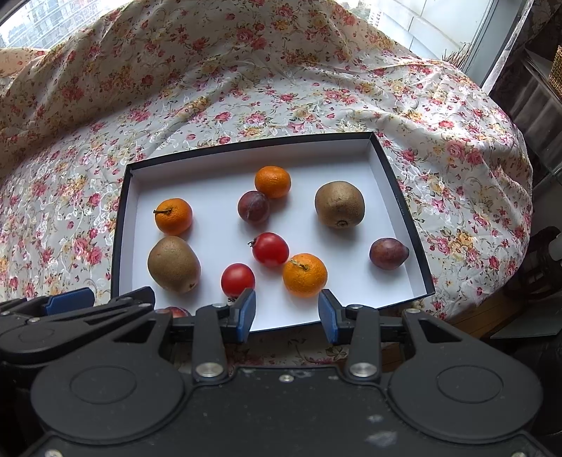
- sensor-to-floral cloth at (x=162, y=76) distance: 15.2 inches
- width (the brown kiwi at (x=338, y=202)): 2.1 inches
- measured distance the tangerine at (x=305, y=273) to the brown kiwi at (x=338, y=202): 3.2 inches
